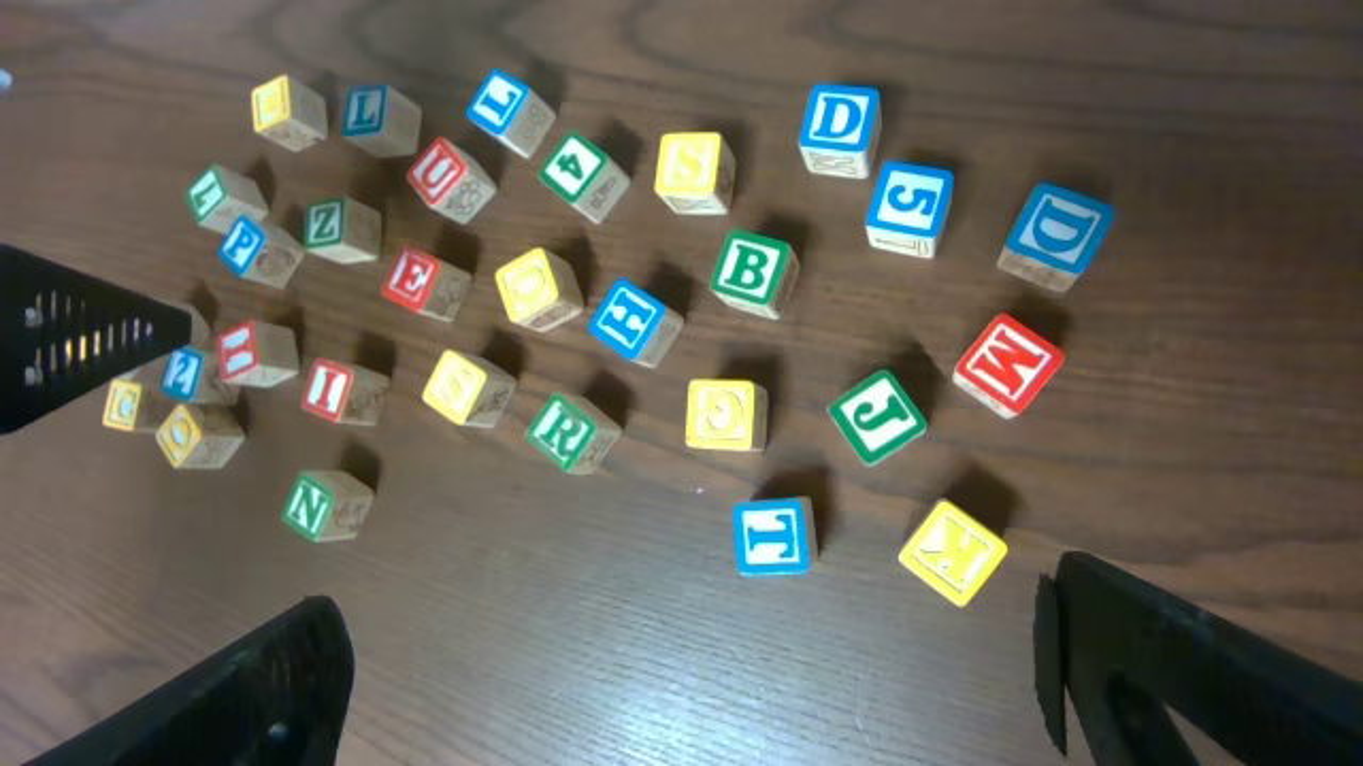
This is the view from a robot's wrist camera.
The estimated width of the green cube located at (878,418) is 2.9 centimeters.
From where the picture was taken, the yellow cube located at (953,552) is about 26.7 centimeters away.
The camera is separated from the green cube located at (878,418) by 28.2 centimeters.
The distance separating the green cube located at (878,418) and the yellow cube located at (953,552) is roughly 5.9 centimeters.
